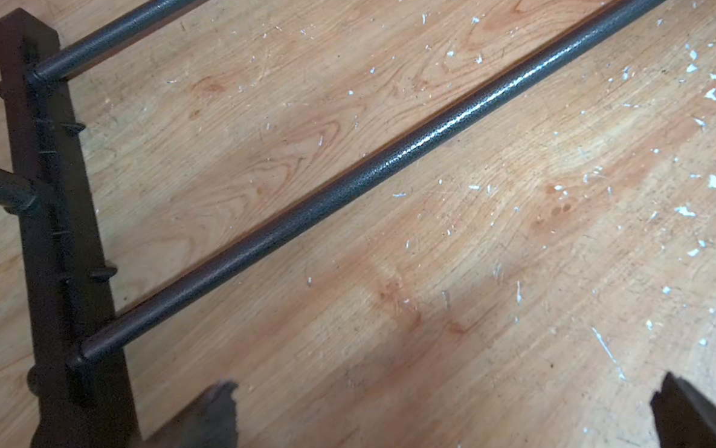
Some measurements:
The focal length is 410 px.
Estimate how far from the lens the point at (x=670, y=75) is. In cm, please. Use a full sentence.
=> The camera sees the point at (x=670, y=75) at a depth of 18.4 centimetres.
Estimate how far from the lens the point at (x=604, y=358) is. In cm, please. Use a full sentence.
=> The camera sees the point at (x=604, y=358) at a depth of 16.6 centimetres.
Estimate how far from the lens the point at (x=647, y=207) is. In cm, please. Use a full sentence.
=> The camera sees the point at (x=647, y=207) at a depth of 17.4 centimetres.
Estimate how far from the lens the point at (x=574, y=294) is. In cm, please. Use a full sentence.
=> The camera sees the point at (x=574, y=294) at a depth of 17.6 centimetres.
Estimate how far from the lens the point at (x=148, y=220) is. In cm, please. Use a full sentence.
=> The camera sees the point at (x=148, y=220) at a depth of 26.4 centimetres.
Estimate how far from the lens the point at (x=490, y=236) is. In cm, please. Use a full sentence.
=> The camera sees the point at (x=490, y=236) at a depth of 19.5 centimetres.
